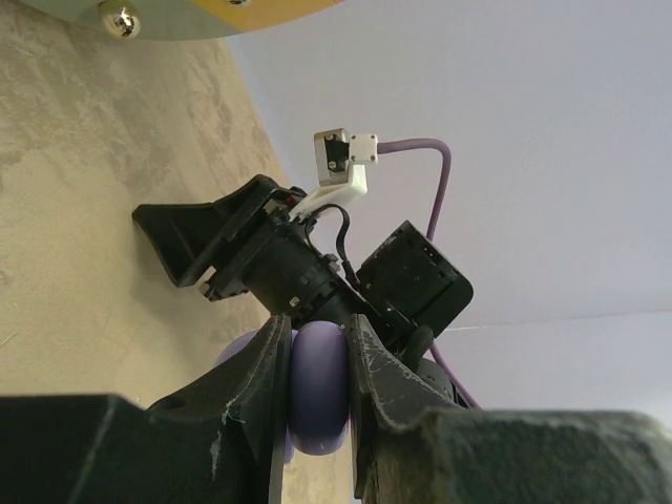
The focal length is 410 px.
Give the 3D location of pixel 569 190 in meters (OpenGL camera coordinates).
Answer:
(0.390, 0.111, -0.693)

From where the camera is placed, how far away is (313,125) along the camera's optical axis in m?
0.630

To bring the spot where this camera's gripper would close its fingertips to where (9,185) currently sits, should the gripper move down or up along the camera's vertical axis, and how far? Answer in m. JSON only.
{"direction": "up", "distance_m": 0.065}

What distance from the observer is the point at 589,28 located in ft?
1.653

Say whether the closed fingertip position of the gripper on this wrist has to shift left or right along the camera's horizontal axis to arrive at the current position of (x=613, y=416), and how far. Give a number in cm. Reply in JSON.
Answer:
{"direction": "right", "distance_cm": 3.2}

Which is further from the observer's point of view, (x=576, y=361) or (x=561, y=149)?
(x=576, y=361)

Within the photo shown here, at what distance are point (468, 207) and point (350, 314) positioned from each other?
514 millimetres

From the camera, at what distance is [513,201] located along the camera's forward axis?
28.25 inches

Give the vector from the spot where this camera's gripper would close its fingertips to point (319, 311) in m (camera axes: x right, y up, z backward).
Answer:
(-0.007, -0.014, -0.137)

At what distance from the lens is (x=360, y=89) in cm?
58.4

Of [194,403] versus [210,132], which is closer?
[194,403]

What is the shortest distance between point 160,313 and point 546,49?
0.557 m

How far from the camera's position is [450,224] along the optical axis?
30.22 inches

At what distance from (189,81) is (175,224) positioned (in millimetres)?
198

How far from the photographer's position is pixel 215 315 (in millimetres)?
417

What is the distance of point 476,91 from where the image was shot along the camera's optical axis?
575 millimetres

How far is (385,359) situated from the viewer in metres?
0.099

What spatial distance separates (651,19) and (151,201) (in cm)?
60.8

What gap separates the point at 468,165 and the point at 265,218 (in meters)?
0.481

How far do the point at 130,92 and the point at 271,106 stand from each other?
292mm

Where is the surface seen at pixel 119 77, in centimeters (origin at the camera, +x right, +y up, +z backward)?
(-17.8, 14.3, -32.3)

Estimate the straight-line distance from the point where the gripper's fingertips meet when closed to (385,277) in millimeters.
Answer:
134

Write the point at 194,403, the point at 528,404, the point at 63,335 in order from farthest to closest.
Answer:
the point at 528,404, the point at 63,335, the point at 194,403

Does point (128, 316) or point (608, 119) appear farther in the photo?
point (608, 119)

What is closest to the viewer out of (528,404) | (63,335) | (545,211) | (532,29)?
(63,335)

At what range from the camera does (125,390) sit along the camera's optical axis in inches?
11.44

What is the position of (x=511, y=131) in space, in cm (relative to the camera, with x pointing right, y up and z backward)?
(25.9, 18.8, -61.7)
